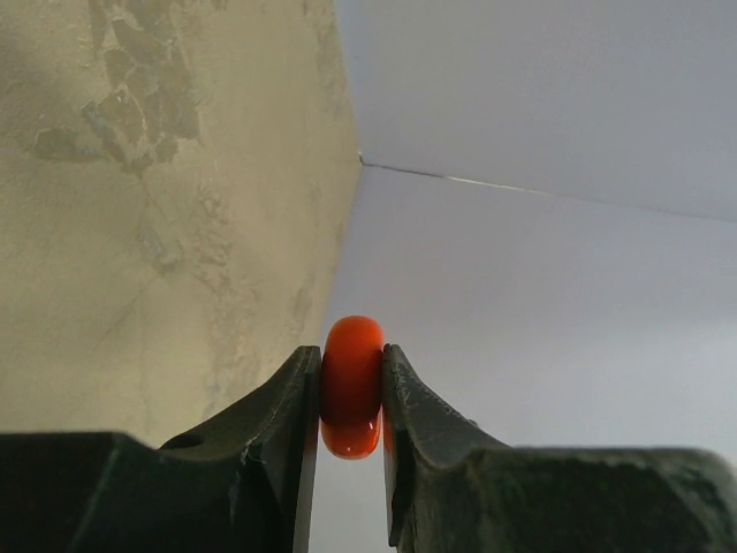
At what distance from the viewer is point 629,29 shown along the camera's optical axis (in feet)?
1.549

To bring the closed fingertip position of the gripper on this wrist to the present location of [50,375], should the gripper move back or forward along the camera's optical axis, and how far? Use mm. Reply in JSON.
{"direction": "forward", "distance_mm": 47}

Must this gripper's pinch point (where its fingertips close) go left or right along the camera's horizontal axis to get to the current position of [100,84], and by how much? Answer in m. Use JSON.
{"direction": "left", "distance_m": 0.111}

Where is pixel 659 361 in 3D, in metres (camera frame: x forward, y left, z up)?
(0.725, -0.466, -0.132)

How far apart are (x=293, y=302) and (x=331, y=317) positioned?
0.221 metres

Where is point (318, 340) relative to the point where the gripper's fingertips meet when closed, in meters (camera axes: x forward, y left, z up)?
(0.574, 0.082, -0.072)

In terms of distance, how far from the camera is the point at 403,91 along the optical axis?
2.082ft

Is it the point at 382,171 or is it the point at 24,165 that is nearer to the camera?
the point at 24,165

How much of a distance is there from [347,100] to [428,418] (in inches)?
23.86

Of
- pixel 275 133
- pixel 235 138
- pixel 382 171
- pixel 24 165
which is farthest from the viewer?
pixel 382 171

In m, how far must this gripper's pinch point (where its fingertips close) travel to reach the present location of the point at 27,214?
0.137

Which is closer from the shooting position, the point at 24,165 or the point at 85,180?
the point at 24,165

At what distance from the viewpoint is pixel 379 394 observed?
0.458 ft

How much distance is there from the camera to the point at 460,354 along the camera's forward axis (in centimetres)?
73.5

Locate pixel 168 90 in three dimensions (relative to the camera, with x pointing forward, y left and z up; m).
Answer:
(0.240, 0.111, 0.103)

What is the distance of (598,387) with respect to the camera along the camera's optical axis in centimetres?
71.5

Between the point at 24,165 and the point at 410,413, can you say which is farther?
the point at 24,165

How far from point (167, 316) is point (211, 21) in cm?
18.1

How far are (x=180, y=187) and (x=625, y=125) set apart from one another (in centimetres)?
59.1

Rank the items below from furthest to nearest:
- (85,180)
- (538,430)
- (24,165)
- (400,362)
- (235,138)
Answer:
(538,430) > (235,138) > (85,180) > (24,165) > (400,362)

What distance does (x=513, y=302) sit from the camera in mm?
758

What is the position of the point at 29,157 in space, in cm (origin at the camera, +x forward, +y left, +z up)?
(16.7, 13.0, 4.6)

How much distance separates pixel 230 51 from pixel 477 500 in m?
0.325

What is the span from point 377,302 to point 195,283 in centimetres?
48.0

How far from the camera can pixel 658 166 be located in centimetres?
67.3

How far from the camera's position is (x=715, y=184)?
2.256 ft

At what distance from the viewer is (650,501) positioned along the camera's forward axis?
0.031m
